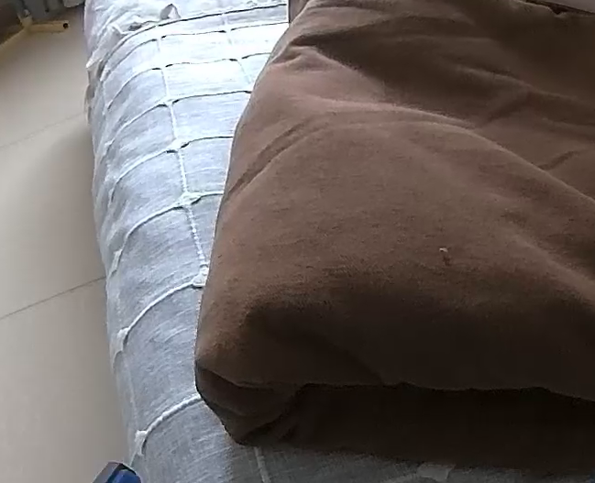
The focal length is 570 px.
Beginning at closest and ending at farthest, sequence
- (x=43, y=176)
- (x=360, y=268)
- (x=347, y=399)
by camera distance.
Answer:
(x=360, y=268)
(x=347, y=399)
(x=43, y=176)

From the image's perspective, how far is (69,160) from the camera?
4.092 feet

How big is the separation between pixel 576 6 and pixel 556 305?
44.4 centimetres

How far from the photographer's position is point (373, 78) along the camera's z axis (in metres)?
0.330

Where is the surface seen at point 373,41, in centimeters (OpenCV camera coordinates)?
(4.5, -12.8, 34.4)

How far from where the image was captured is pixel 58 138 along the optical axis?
131.5 cm

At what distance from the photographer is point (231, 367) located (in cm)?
23.0

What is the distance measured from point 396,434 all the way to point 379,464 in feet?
0.057

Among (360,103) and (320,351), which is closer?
(320,351)

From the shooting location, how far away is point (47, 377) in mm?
875

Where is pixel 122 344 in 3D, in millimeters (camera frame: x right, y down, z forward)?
(-113, 63, 349)

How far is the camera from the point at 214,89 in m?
0.503

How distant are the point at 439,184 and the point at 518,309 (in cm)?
6.6

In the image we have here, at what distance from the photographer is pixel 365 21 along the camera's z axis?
1.151ft

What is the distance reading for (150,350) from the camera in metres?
0.331

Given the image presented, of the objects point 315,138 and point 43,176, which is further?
point 43,176

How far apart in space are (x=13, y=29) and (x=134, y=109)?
5.969 feet

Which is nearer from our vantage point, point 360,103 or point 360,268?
point 360,268

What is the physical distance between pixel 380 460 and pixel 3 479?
29.70 inches

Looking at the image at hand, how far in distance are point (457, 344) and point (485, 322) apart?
1.4 cm

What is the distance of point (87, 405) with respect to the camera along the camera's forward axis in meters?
0.833

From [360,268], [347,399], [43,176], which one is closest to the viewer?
[360,268]

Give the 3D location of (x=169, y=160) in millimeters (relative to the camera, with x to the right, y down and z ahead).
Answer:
(-101, -64, 437)
